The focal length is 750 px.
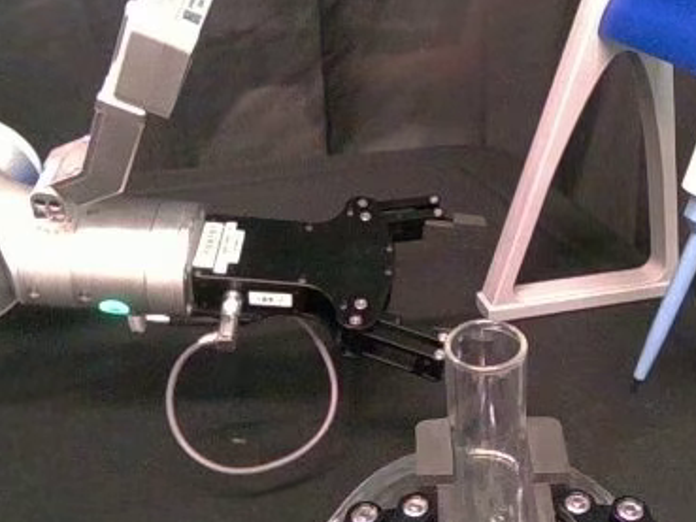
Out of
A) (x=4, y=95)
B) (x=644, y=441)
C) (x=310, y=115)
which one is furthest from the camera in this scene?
(x=310, y=115)

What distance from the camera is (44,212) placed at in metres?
0.346

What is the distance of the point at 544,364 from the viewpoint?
1.618 ft

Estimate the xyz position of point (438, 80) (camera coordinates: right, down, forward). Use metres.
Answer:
(0.102, -0.204, 0.821)

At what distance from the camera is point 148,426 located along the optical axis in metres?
0.442

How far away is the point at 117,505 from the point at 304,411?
0.361 feet

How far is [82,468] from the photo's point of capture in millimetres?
416

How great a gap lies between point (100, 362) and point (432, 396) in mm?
212

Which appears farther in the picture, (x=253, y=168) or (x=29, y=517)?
(x=253, y=168)

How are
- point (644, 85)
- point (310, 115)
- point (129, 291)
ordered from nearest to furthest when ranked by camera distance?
point (129, 291) → point (644, 85) → point (310, 115)

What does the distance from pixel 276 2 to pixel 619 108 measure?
0.409m

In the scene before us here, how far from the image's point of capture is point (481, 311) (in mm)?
542

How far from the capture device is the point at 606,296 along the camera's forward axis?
1.809 ft

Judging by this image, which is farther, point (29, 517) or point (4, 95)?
point (4, 95)

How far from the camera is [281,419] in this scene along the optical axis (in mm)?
443

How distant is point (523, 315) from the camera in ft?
1.762

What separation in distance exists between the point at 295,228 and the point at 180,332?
171 millimetres

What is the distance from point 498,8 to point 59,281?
592mm

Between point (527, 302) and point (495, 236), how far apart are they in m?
0.116

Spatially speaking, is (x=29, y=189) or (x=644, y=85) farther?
(x=644, y=85)

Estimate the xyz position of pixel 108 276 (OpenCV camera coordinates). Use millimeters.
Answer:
(-110, 6, 360)

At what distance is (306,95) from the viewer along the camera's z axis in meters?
0.788

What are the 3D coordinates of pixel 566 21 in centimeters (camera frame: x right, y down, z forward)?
(24.5, -26.8, 79.4)
